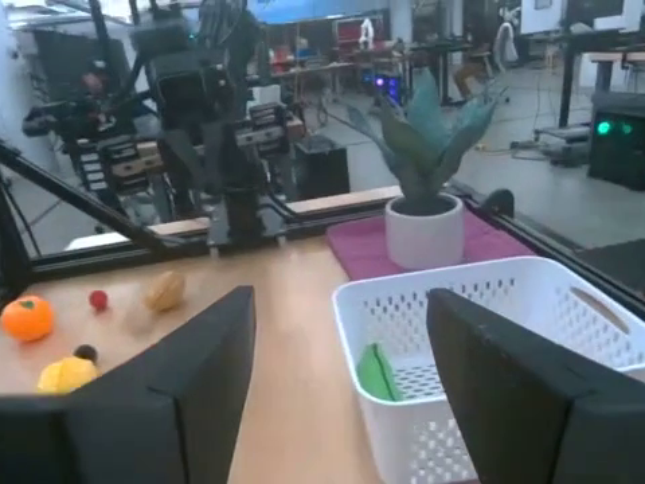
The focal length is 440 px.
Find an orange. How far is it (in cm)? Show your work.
Pixel: (27, 313)
Opposite edges: (17, 299), (37, 338)
Size in pixels = sqrt((37 - 17)^2 + (338 - 299)^2) = 44 px
Actual size ≈ 5.3 cm
Distance = focal length * actual size / size in pixels = 440 * 5.3 / 44 = 53.0 cm
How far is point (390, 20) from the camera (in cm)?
369.4
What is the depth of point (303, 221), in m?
0.729
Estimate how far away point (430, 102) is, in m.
0.552
